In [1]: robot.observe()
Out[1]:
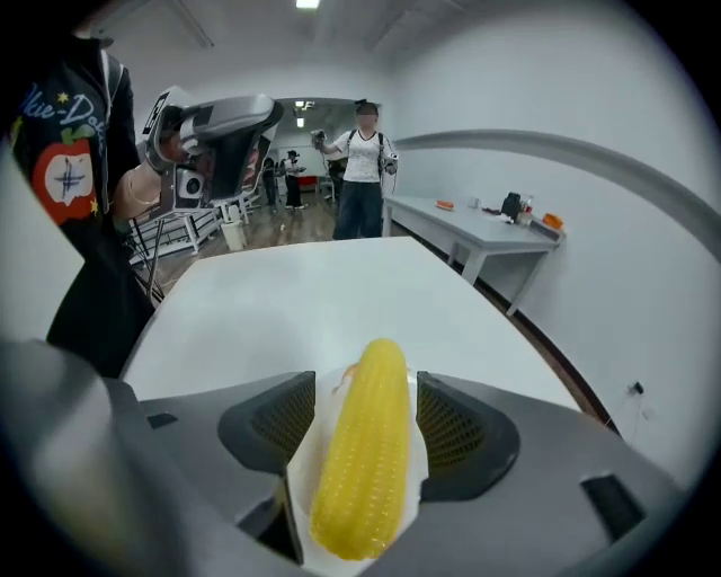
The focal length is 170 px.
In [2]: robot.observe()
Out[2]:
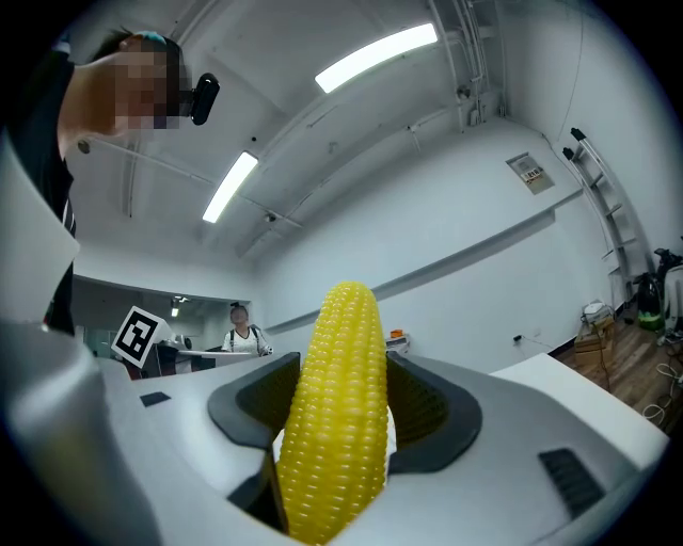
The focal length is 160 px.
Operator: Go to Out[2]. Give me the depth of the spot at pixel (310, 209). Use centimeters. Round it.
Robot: approximately 260 centimetres
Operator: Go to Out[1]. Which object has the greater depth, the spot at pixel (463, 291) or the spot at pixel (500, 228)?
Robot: the spot at pixel (500, 228)
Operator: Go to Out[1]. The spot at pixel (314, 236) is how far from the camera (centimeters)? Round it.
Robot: approximately 244 centimetres
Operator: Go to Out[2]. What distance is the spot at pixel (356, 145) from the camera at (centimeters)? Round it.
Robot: approximately 187 centimetres
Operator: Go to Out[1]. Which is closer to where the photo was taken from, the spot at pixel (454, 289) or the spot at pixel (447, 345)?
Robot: the spot at pixel (447, 345)
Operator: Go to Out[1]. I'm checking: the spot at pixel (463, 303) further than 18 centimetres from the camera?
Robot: yes
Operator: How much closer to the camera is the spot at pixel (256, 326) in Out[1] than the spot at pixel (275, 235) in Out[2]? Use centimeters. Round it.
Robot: 276 centimetres
